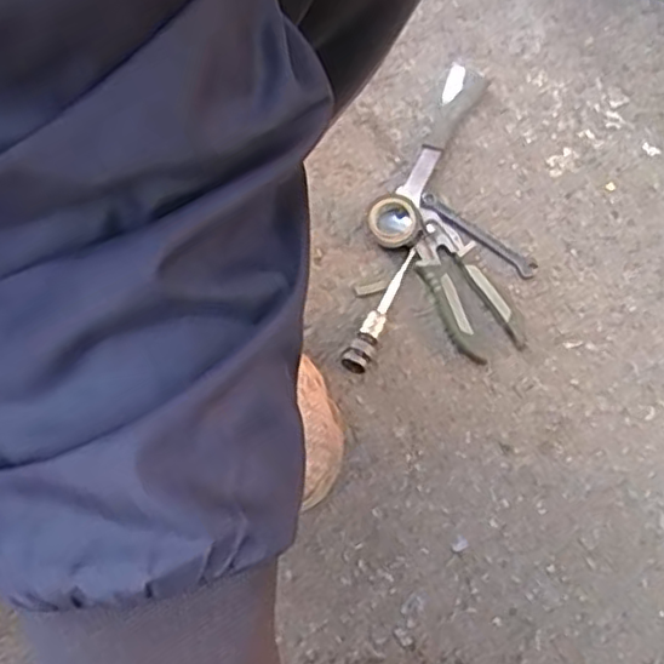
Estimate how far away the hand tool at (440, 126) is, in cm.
70.3
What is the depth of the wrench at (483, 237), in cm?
67.0
